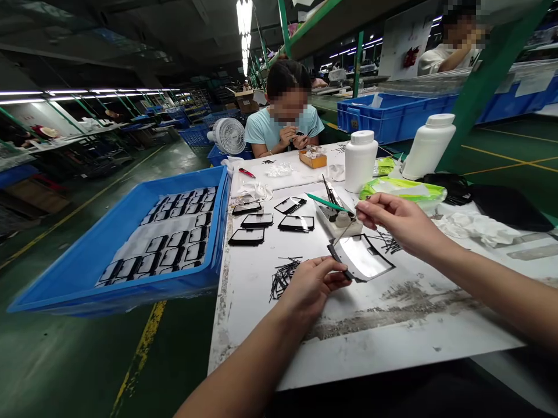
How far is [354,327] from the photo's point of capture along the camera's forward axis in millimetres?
248

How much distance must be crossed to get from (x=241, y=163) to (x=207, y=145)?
10.343 ft

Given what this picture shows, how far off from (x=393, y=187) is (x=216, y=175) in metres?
0.76

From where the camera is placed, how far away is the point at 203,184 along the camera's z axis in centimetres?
95.5

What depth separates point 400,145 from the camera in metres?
0.73

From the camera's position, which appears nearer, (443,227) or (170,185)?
(443,227)

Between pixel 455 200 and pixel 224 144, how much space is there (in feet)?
4.20

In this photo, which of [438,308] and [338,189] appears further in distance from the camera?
[338,189]

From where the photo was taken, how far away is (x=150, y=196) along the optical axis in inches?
36.13

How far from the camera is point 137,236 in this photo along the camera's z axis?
2.377 ft

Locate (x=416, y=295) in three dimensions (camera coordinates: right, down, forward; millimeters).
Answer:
(203, 168, 265)

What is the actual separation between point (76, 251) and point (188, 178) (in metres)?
0.53

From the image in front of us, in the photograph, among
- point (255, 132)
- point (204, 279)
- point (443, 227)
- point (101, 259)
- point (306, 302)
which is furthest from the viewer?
point (255, 132)

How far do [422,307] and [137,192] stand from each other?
1065mm

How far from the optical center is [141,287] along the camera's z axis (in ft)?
1.39

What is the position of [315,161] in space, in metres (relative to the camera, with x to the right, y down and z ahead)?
(0.130, -0.224, 0.651)

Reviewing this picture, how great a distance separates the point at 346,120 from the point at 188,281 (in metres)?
1.09

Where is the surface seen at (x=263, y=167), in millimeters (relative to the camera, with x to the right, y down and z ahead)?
(-58, -218, 726)

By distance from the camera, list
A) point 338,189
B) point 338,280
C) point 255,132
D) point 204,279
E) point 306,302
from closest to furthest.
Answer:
point 306,302
point 338,280
point 204,279
point 338,189
point 255,132

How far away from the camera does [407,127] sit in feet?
2.27

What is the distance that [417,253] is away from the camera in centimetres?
21.0

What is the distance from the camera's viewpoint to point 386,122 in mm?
665
